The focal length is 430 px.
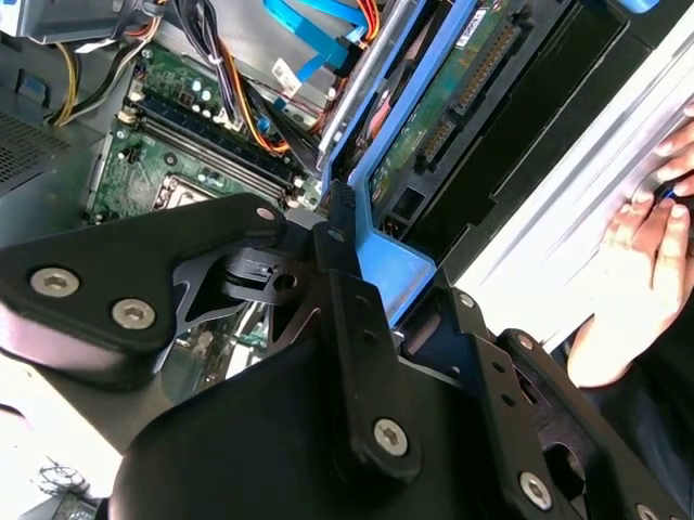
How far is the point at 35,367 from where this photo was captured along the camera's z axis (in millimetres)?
64

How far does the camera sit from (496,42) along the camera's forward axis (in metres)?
0.114

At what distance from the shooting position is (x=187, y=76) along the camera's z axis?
338mm

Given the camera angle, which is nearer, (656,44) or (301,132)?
(656,44)

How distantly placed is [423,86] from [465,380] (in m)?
0.094

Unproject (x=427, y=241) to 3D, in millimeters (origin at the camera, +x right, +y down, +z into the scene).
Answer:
(27, -5, 142)

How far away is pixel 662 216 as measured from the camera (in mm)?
371

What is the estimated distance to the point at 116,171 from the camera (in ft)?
1.248

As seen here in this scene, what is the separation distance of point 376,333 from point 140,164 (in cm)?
35.9

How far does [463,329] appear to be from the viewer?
112mm

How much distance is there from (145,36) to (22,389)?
31.4 centimetres

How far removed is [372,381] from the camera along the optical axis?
0.241 ft

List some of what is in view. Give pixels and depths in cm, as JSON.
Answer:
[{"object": "disk", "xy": [434, 120], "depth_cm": 12.7}]

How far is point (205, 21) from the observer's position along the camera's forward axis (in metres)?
0.266

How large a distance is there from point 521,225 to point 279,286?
1.203 feet

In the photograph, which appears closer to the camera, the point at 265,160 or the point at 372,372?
the point at 372,372

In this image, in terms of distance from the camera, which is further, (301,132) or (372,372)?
(301,132)

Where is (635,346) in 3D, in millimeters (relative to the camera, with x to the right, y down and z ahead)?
(324, 100, 475)
